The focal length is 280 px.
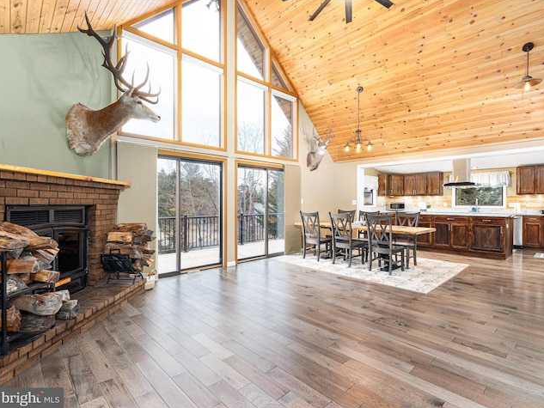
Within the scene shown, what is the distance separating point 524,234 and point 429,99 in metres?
4.99

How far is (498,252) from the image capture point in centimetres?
592

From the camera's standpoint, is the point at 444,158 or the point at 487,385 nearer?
the point at 487,385

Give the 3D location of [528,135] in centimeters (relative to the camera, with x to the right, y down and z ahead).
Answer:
(470, -126, 519)

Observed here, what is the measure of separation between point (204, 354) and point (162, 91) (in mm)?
4096

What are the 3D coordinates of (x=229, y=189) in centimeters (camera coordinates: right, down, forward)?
(-80, -28, 537)

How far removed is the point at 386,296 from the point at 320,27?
4771 millimetres

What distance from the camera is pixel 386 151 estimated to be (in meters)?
6.90

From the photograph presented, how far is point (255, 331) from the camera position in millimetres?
2633

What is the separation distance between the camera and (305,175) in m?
7.03

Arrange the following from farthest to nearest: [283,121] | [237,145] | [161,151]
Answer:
[283,121]
[237,145]
[161,151]

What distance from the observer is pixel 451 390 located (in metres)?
1.80

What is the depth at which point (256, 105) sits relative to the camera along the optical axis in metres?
6.16

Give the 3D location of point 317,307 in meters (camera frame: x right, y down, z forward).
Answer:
(0.52, 1.18, 3.23)

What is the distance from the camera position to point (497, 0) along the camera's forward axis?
3.78m

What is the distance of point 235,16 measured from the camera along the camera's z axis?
5.53 metres

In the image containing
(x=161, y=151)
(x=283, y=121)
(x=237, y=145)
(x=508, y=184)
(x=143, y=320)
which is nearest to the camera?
(x=143, y=320)

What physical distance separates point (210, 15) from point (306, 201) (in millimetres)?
4386

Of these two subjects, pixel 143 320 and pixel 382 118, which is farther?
pixel 382 118

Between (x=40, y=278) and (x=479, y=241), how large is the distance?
7.46 meters

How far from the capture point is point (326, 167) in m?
7.64

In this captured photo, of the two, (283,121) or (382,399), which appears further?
(283,121)

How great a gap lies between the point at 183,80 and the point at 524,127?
20.1 feet
